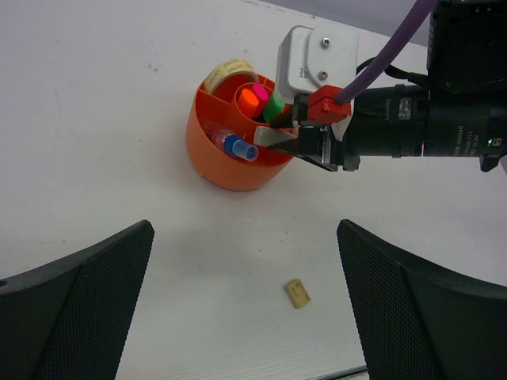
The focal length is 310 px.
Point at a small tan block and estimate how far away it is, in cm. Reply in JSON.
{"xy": [298, 294], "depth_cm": 40.3}
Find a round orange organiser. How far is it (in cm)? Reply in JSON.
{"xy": [215, 111], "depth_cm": 39.2}
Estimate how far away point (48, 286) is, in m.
0.08
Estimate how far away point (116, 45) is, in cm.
47.2
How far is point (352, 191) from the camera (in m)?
0.53
